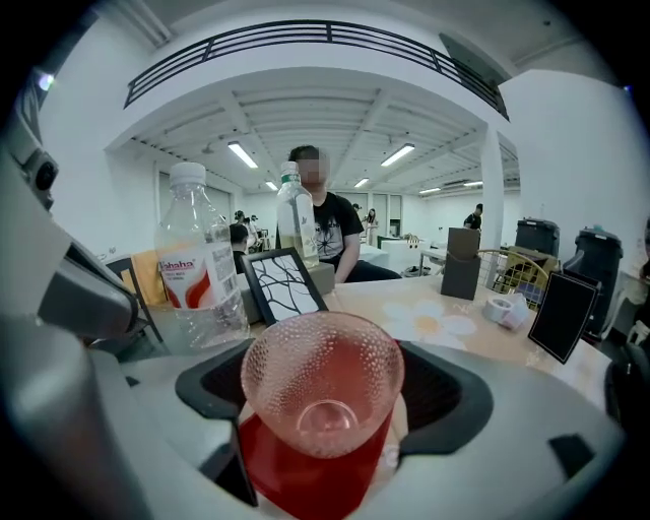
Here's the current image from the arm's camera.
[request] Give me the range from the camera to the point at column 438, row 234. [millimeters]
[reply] 4408 mm
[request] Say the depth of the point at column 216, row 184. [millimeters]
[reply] 3496 mm
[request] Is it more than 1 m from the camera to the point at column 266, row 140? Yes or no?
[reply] Yes
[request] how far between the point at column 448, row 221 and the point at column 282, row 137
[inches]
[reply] 202.0 in
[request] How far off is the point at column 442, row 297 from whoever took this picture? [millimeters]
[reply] 303 mm
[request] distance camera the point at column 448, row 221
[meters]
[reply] 4.057 m
